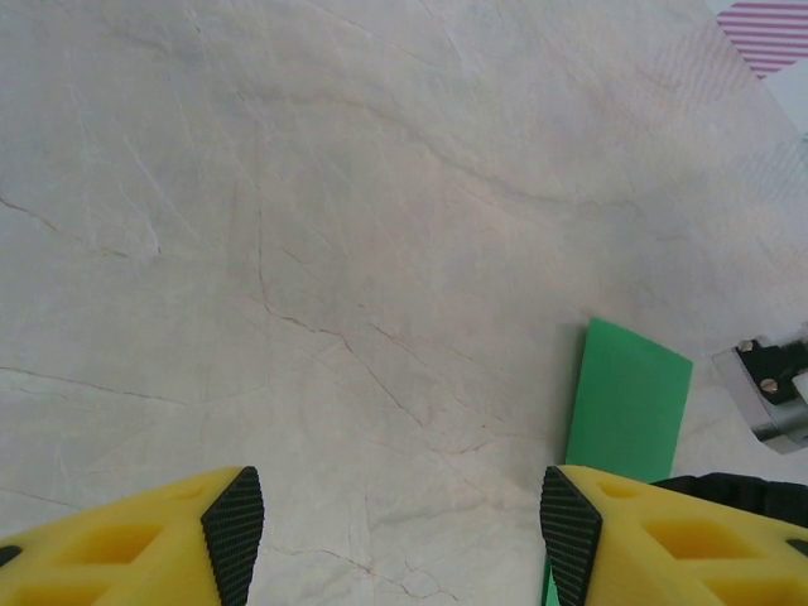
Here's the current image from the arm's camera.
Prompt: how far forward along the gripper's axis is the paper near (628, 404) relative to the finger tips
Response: approx. 18.7 cm

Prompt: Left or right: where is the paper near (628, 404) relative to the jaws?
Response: right

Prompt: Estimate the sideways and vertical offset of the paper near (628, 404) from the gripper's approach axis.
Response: 14.8 cm to the right, 12.4 cm down

